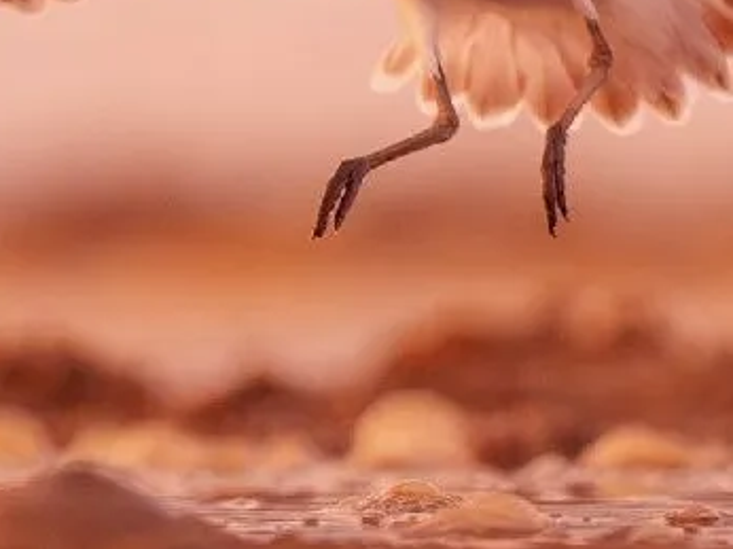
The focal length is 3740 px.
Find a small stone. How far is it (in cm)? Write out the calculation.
Location: (642, 450)
Opposite edges: (585, 450), (710, 454)
Apparent size = √((710 − 585)² + (454 − 450)²) = 125 px
Physical size ≈ 2.6 cm
Distance from the camera = focal length × physical size / apparent size = 3740 × 2.6 / 125 = 77.8 cm
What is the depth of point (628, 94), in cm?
68.1
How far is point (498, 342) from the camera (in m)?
0.919
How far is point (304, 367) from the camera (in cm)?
90.1
